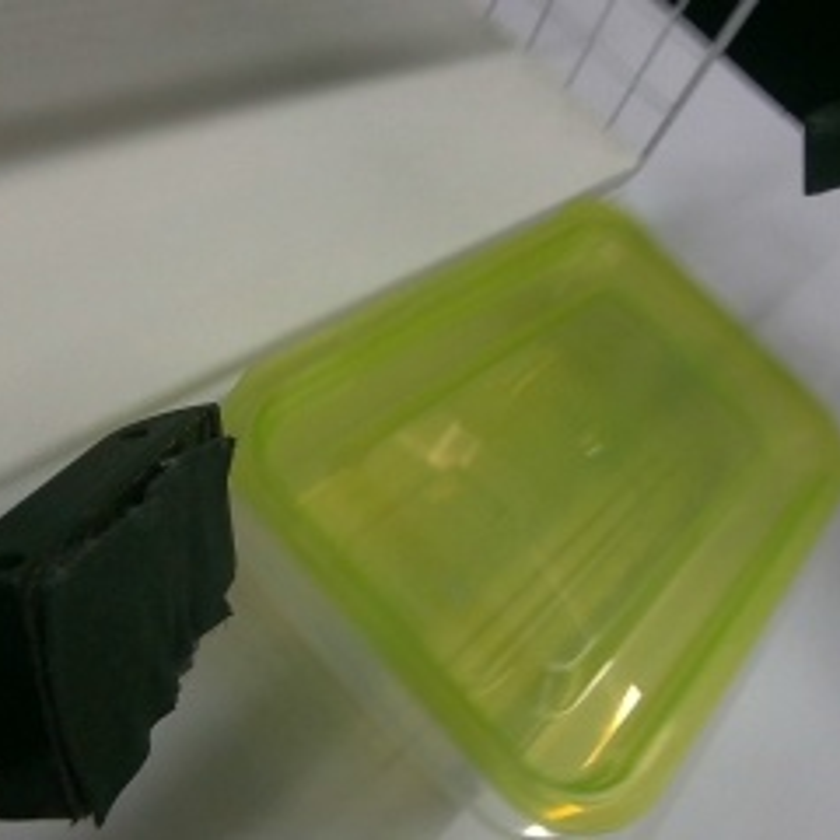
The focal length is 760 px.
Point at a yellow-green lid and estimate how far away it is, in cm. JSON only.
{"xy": [540, 467], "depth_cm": 23.0}
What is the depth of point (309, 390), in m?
0.16
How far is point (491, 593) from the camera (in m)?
0.20
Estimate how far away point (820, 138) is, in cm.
21.8
